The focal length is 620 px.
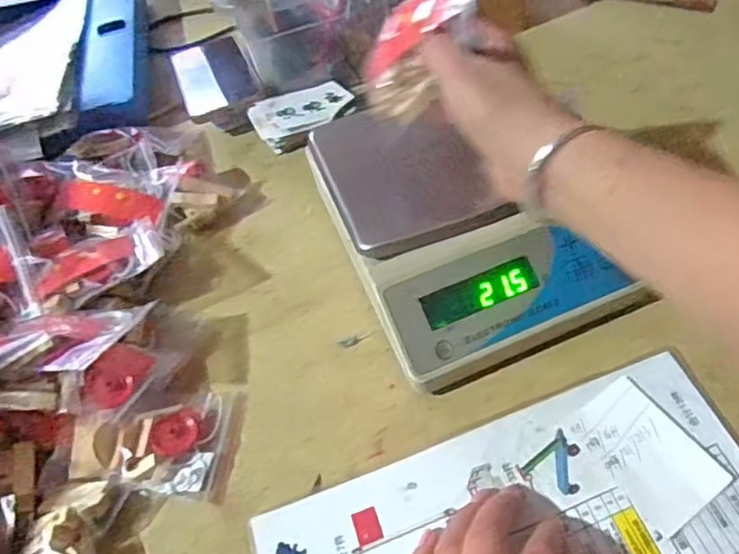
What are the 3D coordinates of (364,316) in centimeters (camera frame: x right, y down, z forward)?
(-0.3, 3.0, 48.0)

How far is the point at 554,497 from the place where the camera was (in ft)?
1.201

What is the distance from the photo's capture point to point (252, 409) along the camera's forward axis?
0.446 meters

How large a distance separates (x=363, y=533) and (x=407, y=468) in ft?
0.155

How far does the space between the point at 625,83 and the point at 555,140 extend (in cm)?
37.0

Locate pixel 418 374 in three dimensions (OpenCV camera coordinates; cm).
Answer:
(3.4, 6.5, 40.6)

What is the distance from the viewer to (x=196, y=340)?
48.7 centimetres

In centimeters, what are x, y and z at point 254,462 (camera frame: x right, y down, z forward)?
(-7.4, 12.3, 42.0)

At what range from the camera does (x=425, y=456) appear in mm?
398

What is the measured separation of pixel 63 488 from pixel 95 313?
0.121m

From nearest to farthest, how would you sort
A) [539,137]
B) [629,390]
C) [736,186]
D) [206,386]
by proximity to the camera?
[736,186] < [539,137] < [629,390] < [206,386]

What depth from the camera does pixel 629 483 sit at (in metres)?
0.360

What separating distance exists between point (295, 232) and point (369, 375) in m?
0.159

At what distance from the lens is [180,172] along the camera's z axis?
0.567 m

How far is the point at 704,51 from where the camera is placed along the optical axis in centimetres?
63.0

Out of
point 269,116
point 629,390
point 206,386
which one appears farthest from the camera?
point 269,116

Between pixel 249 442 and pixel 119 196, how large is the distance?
0.248 m

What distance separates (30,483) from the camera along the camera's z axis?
0.413 meters

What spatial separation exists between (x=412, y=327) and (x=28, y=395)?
253mm

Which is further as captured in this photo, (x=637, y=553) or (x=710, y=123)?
(x=710, y=123)

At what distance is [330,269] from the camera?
512mm

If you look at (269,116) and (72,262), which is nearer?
(72,262)

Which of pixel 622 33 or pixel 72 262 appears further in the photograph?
pixel 622 33
